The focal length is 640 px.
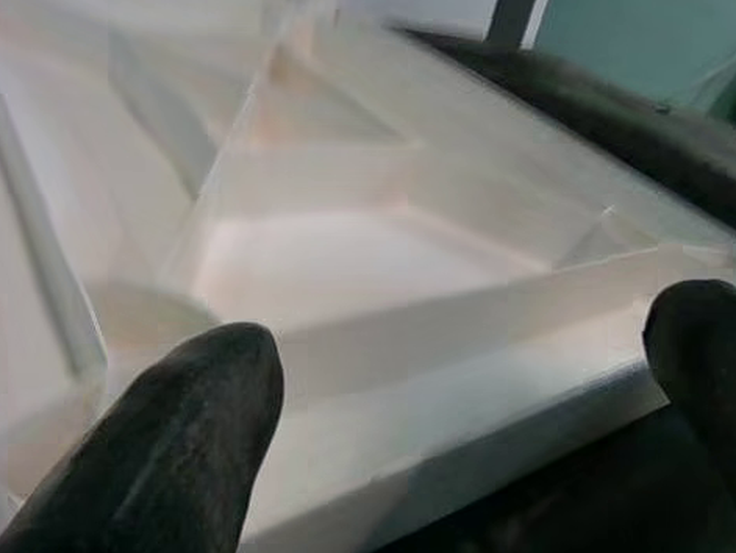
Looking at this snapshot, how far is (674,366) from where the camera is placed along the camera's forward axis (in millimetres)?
93

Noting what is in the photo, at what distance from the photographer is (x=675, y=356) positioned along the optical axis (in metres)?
0.093

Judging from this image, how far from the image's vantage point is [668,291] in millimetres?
99

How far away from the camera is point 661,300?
10.0 cm

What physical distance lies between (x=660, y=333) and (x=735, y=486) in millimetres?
27

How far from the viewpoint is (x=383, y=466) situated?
0.473 ft

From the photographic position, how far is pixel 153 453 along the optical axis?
0.209 feet

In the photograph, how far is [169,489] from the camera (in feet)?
0.210

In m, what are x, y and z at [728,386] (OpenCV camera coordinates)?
(0.047, 0.014, 0.080)

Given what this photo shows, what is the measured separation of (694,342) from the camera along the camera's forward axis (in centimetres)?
8.8

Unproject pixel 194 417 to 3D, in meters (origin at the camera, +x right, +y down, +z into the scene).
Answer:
(-0.018, 0.015, 0.070)

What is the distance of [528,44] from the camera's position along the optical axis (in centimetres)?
81.3

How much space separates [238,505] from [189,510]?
18 mm

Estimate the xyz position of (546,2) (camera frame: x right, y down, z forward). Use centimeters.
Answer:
(23.0, -35.4, 79.7)
